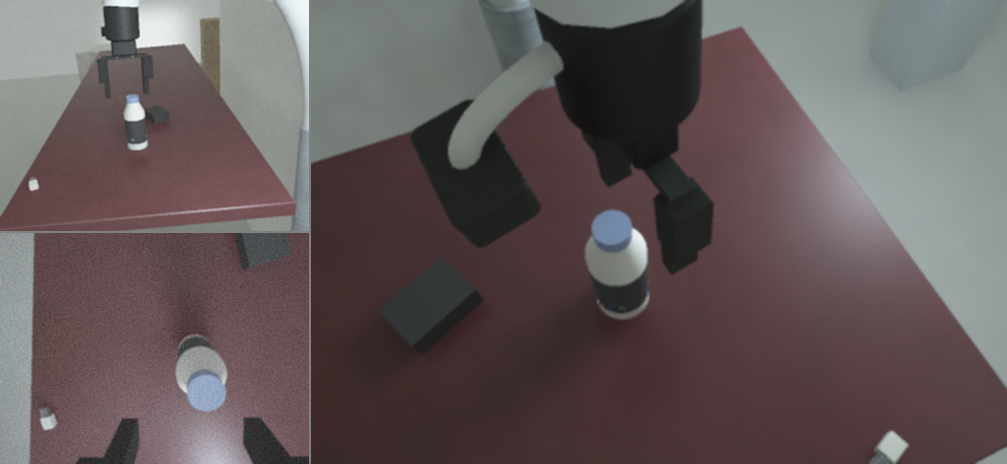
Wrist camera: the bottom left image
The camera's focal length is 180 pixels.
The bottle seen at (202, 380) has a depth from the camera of 13.8 centimetres.
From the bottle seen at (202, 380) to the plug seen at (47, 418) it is 28.6 centimetres.
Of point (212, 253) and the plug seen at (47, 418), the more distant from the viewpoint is the plug seen at (47, 418).
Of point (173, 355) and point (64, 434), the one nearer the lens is point (173, 355).
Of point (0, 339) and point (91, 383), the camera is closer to point (91, 383).
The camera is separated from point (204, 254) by 22.9 centimetres.
